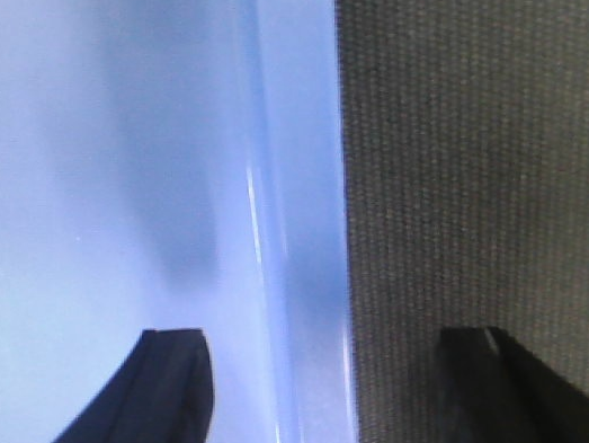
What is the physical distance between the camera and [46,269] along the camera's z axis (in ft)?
0.493

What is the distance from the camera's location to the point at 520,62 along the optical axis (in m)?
0.130

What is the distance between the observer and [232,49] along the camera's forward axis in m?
0.127

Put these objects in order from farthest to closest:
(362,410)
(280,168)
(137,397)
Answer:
(362,410) → (280,168) → (137,397)

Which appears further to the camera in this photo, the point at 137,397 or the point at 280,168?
the point at 280,168

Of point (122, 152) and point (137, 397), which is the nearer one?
point (137, 397)

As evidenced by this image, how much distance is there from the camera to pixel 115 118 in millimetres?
135

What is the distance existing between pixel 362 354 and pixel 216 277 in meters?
0.047

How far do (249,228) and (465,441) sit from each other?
0.075m

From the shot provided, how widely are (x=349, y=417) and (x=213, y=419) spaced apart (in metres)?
0.043

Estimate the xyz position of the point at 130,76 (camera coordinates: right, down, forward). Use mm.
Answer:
(-38, -34, 131)

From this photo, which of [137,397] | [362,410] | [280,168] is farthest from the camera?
[362,410]

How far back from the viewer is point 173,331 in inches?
4.26

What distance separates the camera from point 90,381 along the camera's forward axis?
15.9cm

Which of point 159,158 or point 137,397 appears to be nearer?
point 137,397

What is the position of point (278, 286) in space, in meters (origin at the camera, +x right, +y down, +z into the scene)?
(-0.004, 0.017, 0.142)

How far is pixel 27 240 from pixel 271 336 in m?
0.068

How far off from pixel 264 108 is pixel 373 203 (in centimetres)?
3.8

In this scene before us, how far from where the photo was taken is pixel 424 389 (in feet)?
0.528

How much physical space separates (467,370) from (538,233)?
0.061 metres

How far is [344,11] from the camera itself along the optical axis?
129mm

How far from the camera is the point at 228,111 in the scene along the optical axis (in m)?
0.132

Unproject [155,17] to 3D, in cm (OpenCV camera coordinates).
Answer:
(-3.1, -4.6, 12.6)
